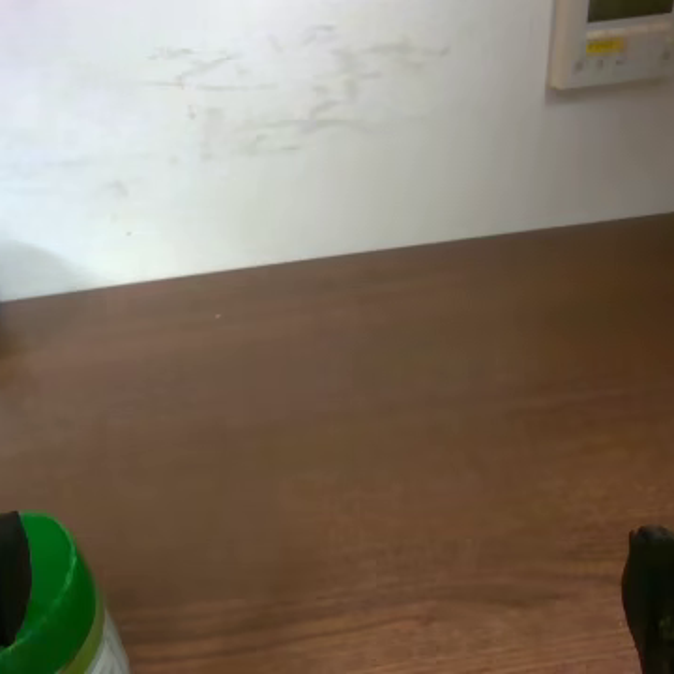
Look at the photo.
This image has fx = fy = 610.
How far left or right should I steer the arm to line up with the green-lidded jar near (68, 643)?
7.5 centimeters to the left
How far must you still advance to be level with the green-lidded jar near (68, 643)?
about 5.7 centimeters
